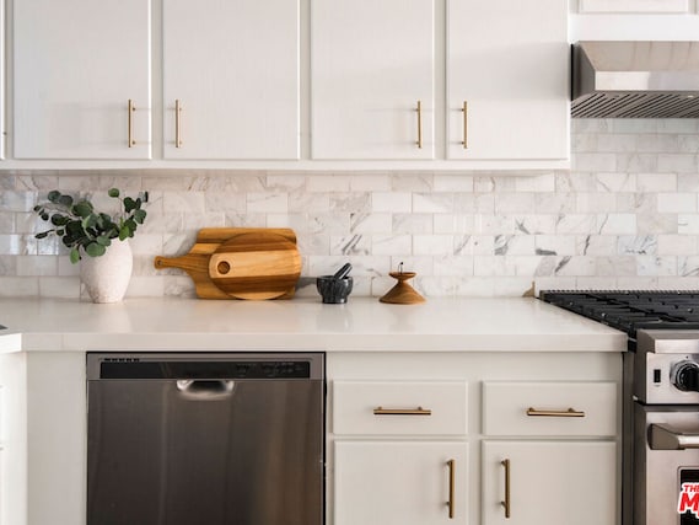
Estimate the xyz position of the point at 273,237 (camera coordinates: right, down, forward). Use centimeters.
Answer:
(-28, -9, 225)

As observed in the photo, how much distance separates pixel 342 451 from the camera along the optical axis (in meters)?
1.58

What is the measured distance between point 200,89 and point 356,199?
27.2 inches

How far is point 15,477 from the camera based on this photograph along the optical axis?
1.57 metres

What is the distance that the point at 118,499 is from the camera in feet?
5.16

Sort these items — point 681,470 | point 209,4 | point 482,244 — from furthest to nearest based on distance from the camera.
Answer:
point 482,244
point 209,4
point 681,470

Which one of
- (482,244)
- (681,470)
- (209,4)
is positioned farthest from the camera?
(482,244)

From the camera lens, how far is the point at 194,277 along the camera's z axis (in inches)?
89.1

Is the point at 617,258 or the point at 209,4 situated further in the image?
the point at 617,258

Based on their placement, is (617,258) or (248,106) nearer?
(248,106)

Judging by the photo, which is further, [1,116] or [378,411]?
[1,116]

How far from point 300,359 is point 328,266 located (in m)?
0.76

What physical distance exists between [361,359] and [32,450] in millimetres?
893

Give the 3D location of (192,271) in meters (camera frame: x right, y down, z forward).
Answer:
(-0.59, 0.03, 2.26)

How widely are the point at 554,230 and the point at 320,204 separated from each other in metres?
0.89

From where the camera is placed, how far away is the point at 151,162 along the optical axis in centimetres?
196

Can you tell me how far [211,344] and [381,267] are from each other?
2.98ft

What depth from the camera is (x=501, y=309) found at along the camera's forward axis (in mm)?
2024

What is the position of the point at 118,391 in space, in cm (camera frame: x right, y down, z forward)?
(-60, 33, 157)

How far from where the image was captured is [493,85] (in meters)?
1.95

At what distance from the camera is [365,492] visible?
1.58 m

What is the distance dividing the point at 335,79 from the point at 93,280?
3.56ft

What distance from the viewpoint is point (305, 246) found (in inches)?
90.2
